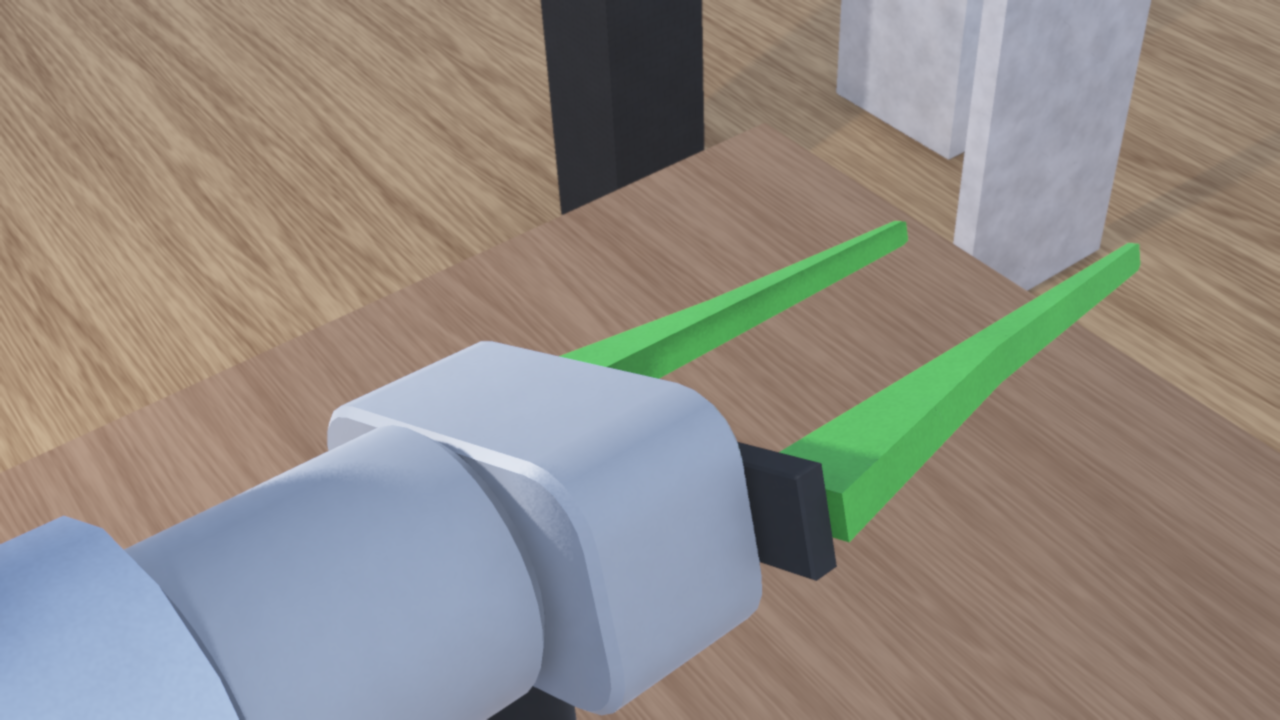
> distance camera point x=257, y=495
Approx. 211 millimeters.
> Point x=210, y=520 is how far from the camera?
Approx. 206 millimeters.
> Camera distance of point x=811, y=500?
Approx. 222 millimeters.
> Taking point x=742, y=564 as the closer one, how much farther is point x=211, y=91?
Approx. 2222 millimeters.
> Could you tell me how far apart point x=742, y=564 and point x=523, y=463 really are?
Approx. 41 millimeters.
> What distance separates point x=277, y=663 from the camera?
Approx. 190 millimeters.
